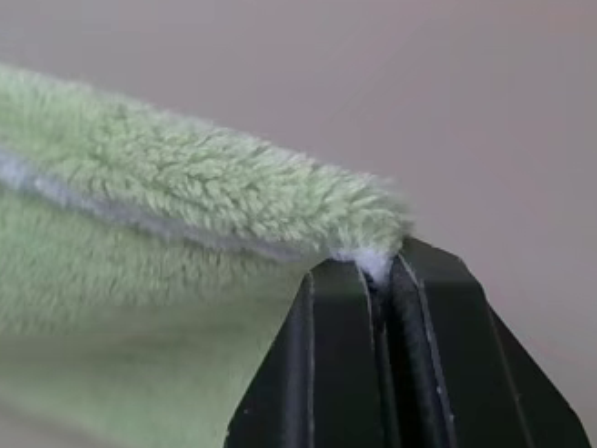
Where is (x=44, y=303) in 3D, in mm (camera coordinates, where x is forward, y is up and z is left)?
(118, -13, 42)

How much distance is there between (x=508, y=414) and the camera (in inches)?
2.55

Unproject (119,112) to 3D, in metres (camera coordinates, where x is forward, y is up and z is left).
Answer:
(0.103, 0.016, 0.026)

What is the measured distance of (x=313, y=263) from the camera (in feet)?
0.305

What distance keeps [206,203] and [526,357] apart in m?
0.045

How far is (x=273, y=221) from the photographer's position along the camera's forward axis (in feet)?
0.303

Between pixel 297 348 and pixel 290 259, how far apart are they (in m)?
0.024

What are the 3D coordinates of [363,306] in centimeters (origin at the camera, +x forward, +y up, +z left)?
(7.6, -0.9, -0.7)

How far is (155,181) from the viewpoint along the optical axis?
9.8 cm

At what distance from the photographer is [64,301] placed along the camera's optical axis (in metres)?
0.117

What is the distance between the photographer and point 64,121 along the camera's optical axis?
10.3 cm

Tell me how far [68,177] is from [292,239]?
3.4cm

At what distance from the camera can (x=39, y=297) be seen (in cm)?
11.8

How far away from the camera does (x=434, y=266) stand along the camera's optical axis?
0.083 metres

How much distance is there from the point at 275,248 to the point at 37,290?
0.047 metres

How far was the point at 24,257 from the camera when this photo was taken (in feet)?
0.378
